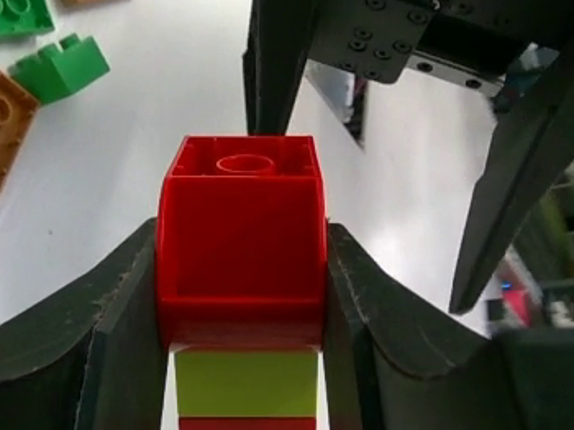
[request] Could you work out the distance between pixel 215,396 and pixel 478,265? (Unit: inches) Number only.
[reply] 4.2
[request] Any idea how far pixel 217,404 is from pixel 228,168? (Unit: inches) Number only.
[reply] 2.1
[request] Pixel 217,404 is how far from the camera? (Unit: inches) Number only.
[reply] 5.8
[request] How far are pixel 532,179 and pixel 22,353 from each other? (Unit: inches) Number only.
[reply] 6.6
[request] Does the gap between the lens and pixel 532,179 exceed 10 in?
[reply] No.
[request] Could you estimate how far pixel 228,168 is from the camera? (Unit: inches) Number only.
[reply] 5.7
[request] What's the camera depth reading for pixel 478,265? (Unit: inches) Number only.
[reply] 8.4
